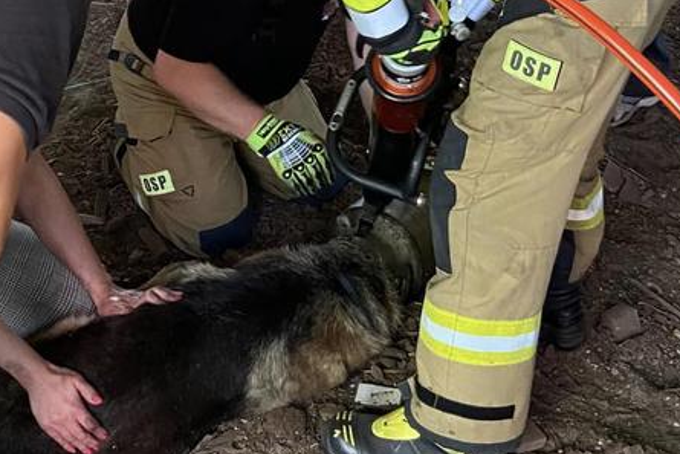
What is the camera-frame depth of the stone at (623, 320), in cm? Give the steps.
Edge pixels: (606, 330), (639, 314)
Physical size across the line of sight ≈ 12.1 cm
Apparent size = √((639 - 606)² + (330 - 314)²) = 37 px
Focal length ≈ 950 px
Distance from the camera = focal length · physical size / apparent size = 950 · 12.1 / 37 = 310.7 cm
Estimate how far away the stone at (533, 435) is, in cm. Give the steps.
Edge pixels: (530, 421), (530, 452)
Physical size across the line of sight ≈ 9.3 cm
Apparent size = 452 - 421 = 31 px
Distance from the camera = focal length · physical size / apparent size = 950 · 9.3 / 31 = 285.0 cm
